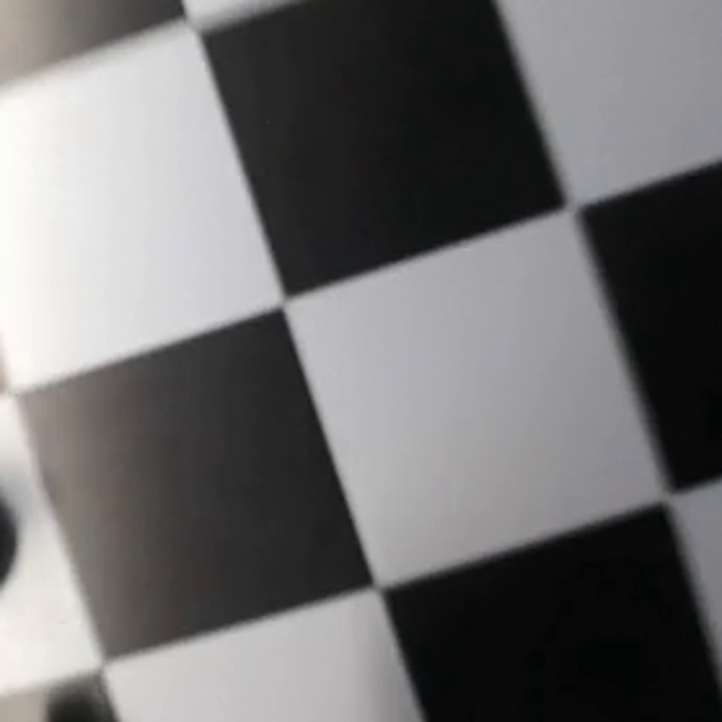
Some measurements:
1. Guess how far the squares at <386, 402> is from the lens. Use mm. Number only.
136
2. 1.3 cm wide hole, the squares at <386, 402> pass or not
no
